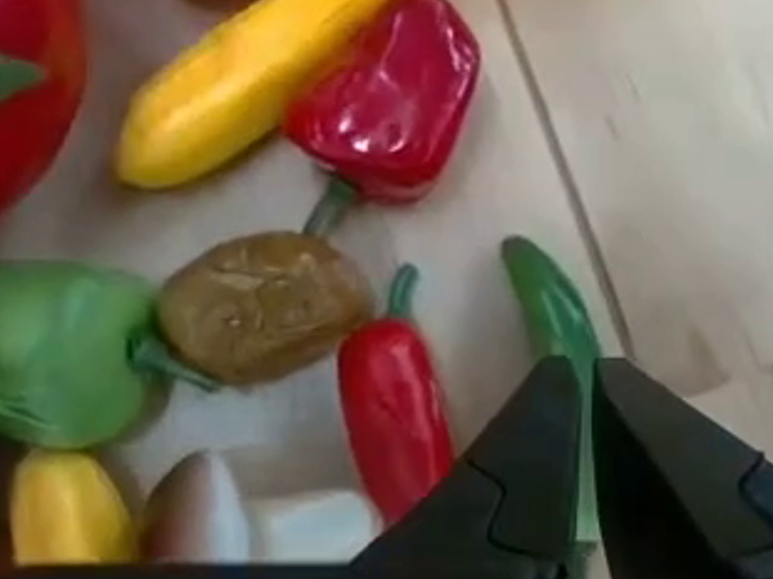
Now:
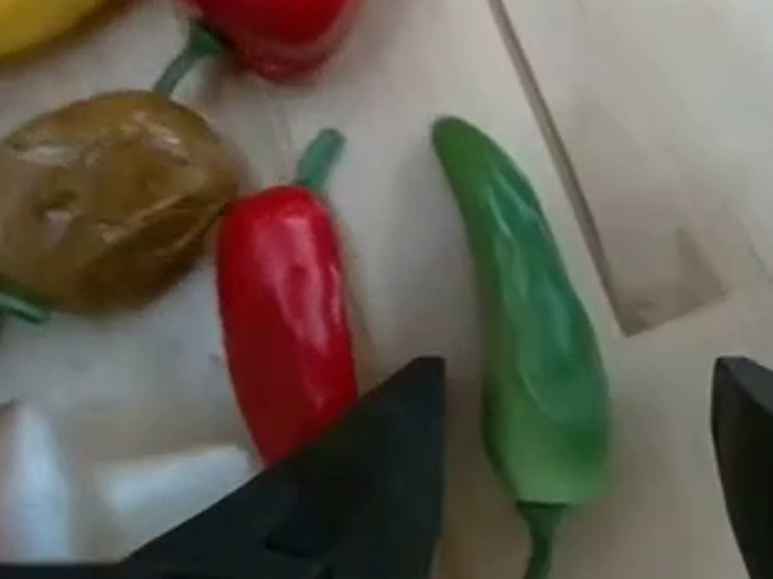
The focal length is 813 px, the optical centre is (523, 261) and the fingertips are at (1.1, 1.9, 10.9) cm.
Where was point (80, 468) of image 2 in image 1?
[247, 501]
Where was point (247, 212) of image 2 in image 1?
[364, 338]
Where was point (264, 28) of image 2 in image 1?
[382, 179]
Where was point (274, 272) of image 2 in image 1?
[386, 385]
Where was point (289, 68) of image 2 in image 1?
[397, 200]
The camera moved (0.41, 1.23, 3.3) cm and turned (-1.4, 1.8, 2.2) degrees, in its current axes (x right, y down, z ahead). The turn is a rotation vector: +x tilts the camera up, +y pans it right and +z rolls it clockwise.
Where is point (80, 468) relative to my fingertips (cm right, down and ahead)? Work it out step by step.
Match in image 1: (247, 501)
Lens distortion: small
Corrected for the turn = (247, 501) rotated by (1.4, -1.8, -2.2) degrees = (229, 493)
Disparity in x = 229 - 80 = 149 px
Pixels from centre = 229 - 523 = -294 px
Depth = (focal length * move right - pixels from centre * move ahead) / disparity = (813 * 0.41 - (-294) * 3.3) / 149 = (333.33 - (-970.2)) / 149 = 1303.53 / 149 = 8.7 cm
Right of the camera = (x - centre x) * depth / focal length = (80 - 523) * 8.7 / 813 = -4.7 cm
Down from the camera = (y - centre y) * depth / focal length = (468 - 261) * 8.7 / 813 = 2.2 cm
Offset = (right, down, depth) - fingertips = (-4.7, 2.2, 8.7) - (1.1, 1.9, 10.9) = (-5.8, 0.3, -2.2) cm
If I closed now, would that point be between the fingertips? no
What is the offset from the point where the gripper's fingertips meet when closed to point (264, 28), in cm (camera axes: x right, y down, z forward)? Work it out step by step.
Match in image 1: (382, 179)
Lens distortion: small
Corrected for the turn = (382, 179) rotated by (1.4, -1.8, -2.2) degrees = (352, 164)
Disparity in y = 164 - 28 = 136 px
Pixels from centre = 164 - 261 = -97 px
Depth = (focal length * move down - pixels from centre * move ahead) / disparity = (813 * 1.23 - (-97) * 3.3) / 136 = (999.99 - (-320.1)) / 136 = 1320.09 / 136 = 9.7 cm
Right of the camera = (x - centre x) * depth / focal length = (264 - 523) * 9.7 / 813 = -3.1 cm
Down from the camera = (y - centre y) * depth / focal length = (28 - 261) * 9.7 / 813 = -2.8 cm
Offset = (right, down, depth) - fingertips = (-3.1, -2.8, 9.7) - (1.1, 1.9, 10.9) = (-4.2, -4.7, -1.2) cm
If I closed now, would that point be between the fingertips? no
